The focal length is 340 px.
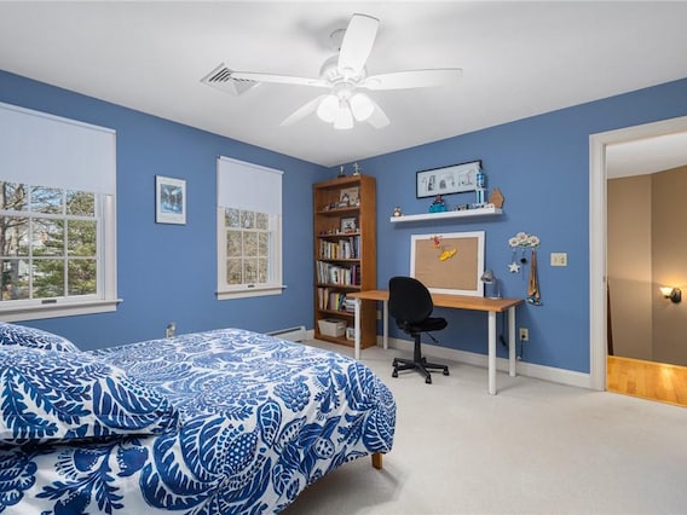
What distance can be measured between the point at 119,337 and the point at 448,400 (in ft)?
9.19

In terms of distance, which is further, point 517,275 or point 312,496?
point 517,275

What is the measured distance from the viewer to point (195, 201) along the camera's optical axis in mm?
3417

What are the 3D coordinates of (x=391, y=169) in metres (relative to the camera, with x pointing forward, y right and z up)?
(4.30, 0.59, 1.10)

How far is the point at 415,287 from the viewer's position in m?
3.11

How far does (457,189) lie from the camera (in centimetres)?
375

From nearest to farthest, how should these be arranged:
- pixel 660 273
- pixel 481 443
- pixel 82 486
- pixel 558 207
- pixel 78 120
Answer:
pixel 82 486 → pixel 481 443 → pixel 78 120 → pixel 558 207 → pixel 660 273

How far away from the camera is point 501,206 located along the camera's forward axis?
3470 millimetres

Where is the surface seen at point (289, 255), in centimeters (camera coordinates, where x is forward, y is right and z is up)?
(437, -71, 2)

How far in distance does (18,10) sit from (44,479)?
2321mm

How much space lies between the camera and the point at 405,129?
11.6ft

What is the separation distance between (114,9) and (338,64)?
123 cm

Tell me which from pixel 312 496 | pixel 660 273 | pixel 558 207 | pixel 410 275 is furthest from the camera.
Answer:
pixel 660 273

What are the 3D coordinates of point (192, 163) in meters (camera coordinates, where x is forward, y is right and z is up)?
(3.39, -1.54, 0.96)

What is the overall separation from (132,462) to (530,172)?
364 centimetres

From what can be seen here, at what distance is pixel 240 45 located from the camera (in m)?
2.07

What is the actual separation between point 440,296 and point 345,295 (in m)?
1.38

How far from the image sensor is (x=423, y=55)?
222cm

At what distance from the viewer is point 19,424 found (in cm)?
80

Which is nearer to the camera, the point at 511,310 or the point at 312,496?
the point at 312,496

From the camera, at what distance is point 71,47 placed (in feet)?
6.77

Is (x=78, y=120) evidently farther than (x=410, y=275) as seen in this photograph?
No

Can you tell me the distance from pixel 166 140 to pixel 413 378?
3.25 meters
